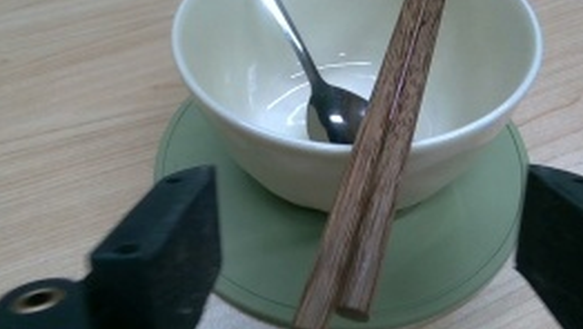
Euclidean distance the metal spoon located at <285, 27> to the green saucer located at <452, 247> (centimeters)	10.6
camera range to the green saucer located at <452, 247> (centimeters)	17.7
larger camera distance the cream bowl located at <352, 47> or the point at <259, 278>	cream bowl located at <352, 47>
